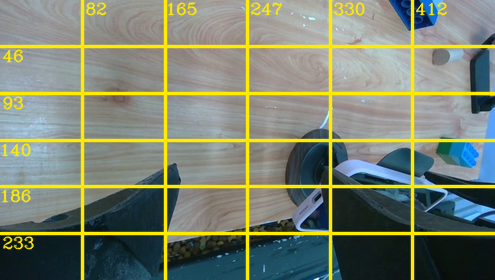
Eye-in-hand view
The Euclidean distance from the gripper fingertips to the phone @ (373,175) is 3.7 inches.
